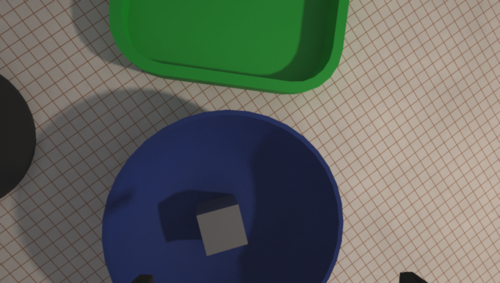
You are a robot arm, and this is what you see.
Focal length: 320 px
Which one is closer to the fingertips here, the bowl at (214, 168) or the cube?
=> Closer one's the cube.
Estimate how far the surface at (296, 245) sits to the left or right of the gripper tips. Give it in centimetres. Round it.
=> Around 2 centimeters right.
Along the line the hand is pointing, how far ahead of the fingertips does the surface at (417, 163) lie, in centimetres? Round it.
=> Still 14 centimeters.
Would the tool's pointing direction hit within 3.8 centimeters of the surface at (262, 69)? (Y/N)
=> N
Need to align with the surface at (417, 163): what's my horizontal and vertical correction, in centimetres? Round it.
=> Go 13 centimeters right and 1 centimeter up.
